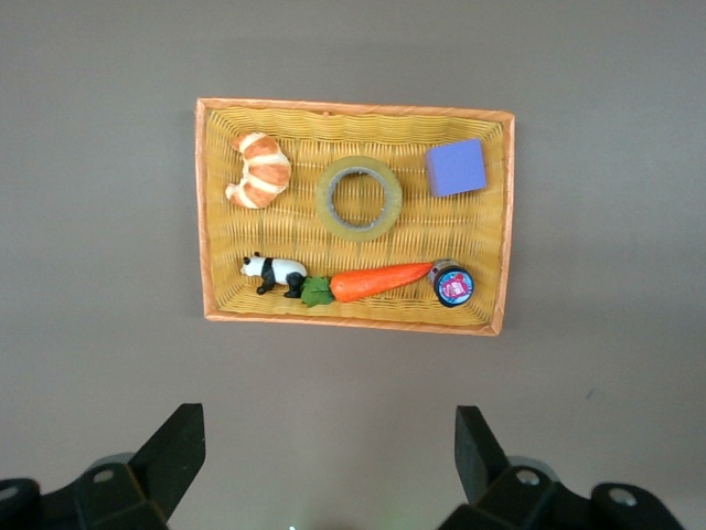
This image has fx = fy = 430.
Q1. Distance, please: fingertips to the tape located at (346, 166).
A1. I'd put it at 42.8 centimetres.

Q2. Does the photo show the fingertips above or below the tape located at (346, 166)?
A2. The fingertips appear below the tape located at (346, 166) in the photo.

